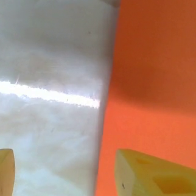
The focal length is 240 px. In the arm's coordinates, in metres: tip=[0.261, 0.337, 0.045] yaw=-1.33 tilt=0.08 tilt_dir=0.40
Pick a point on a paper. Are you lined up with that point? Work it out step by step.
Paper: pixel (185, 42)
Where the gripper would land: (65, 108)
Offset right in the image ≈ 0.058 m
Offset up in the image ≈ 0.037 m
Image right, in the arm's axes = (cos(yaw), sin(yaw)) = (cos(-1.33), sin(-1.33)) = (0.238, -0.971)
Image up, in the arm's axes = (-sin(yaw), cos(yaw)) = (0.971, 0.238)
Move = offset right × image right + offset up × image up = 0.058 × (0.238, -0.971) + 0.037 × (0.971, 0.238) = (0.050, -0.048) m
Goal = tip + move = (0.261, 0.337) + (0.050, -0.048) = (0.311, 0.289) m
Distance to move = √(0.050² + (-0.048)²) = 0.069 m
Lined up (within 0.02 m)? 0.069 ≥ 0.02, so no
